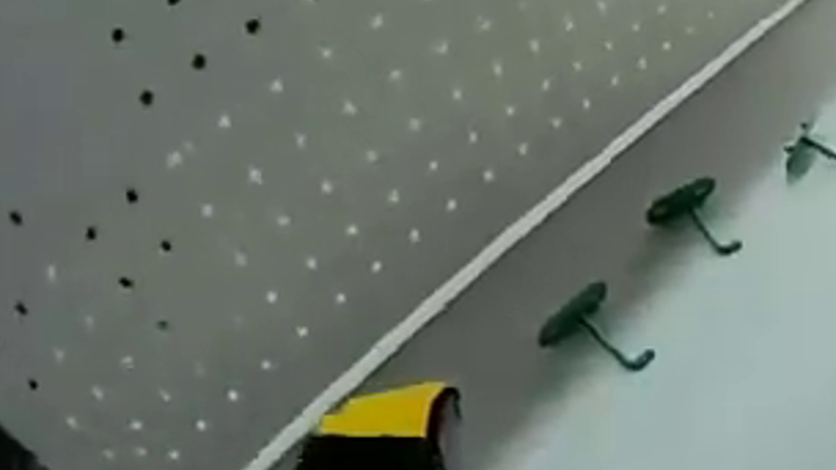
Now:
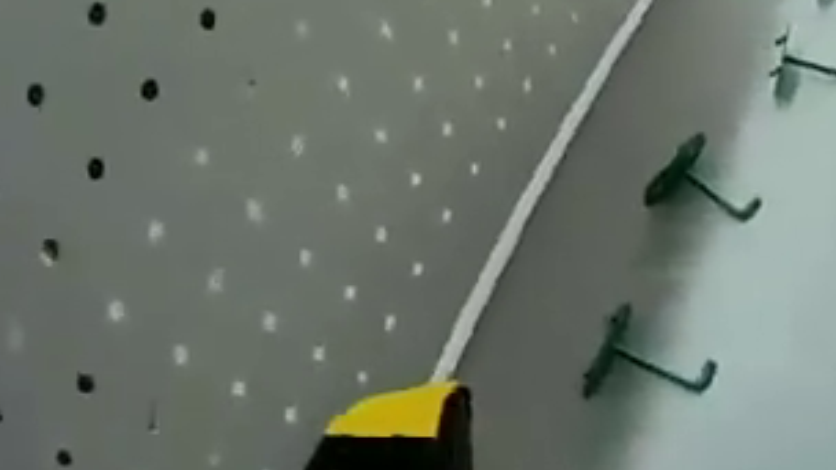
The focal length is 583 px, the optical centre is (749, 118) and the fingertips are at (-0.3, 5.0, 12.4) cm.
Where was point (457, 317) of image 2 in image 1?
[443, 284]
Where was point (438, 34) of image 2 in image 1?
[486, 62]
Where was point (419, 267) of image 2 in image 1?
[416, 235]
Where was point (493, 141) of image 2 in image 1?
[511, 160]
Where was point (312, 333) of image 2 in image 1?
[309, 246]
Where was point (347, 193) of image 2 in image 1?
[375, 157]
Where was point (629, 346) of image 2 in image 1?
[594, 320]
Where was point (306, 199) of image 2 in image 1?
[339, 149]
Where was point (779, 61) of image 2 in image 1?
[797, 140]
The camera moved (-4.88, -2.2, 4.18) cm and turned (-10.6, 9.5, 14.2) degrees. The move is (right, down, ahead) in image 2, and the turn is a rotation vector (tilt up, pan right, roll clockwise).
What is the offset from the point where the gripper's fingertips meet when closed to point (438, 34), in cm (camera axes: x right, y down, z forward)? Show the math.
In image 1: (486, 62)
Lens distortion: too large to triangulate
Estimated depth ≈ 19.9 cm
Right of the camera ≈ -11.9 cm
Down from the camera ≈ -3.2 cm
Offset = (right, down, depth) - fingertips = (-11.9, -3.2, 19.9) - (-0.3, 5.0, 12.4) = (-11.6, -8.2, 7.5) cm
Between the fingers? no
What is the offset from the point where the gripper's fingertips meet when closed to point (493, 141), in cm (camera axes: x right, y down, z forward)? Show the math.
In image 1: (511, 160)
Lens distortion: too large to triangulate
Estimated depth ≈ 24.3 cm
Right of the camera ≈ -11.5 cm
Down from the camera ≈ 1.0 cm
Offset = (right, down, depth) - fingertips = (-11.5, 1.0, 24.3) - (-0.3, 5.0, 12.4) = (-11.2, -4.0, 11.9) cm
Between the fingers? no
